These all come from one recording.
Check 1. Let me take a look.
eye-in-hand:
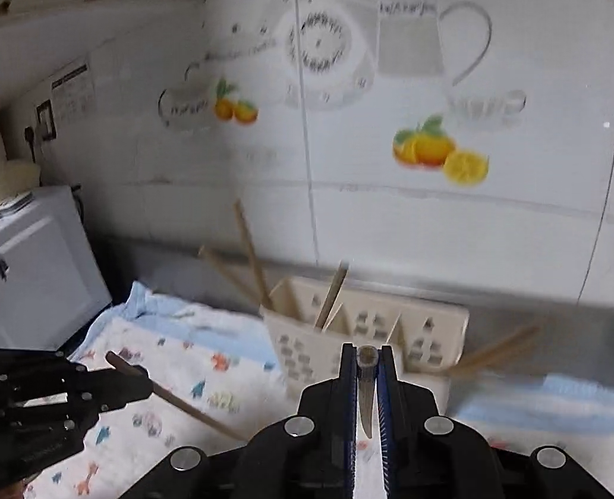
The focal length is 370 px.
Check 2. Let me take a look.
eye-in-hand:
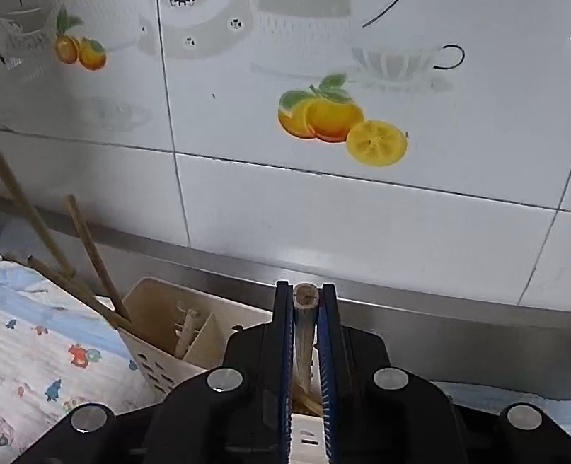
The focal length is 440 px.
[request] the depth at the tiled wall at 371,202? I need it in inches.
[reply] Somewhere near 13.6 in.
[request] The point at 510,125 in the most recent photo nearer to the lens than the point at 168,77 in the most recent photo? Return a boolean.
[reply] True
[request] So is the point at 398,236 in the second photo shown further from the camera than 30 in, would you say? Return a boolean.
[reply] False
